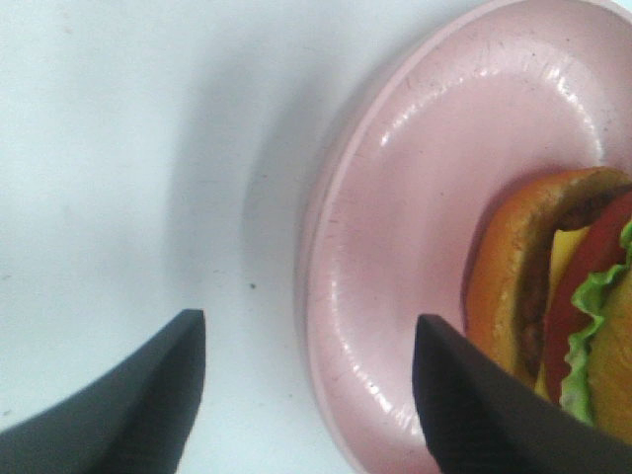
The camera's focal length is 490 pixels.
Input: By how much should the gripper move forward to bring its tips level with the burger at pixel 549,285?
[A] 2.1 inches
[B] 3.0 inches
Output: [A]
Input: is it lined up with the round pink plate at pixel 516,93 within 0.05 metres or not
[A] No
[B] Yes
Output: [A]
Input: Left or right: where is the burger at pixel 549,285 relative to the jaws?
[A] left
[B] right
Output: [B]
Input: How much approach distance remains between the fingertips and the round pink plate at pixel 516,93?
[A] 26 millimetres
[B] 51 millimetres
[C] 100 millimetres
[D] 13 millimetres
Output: [C]
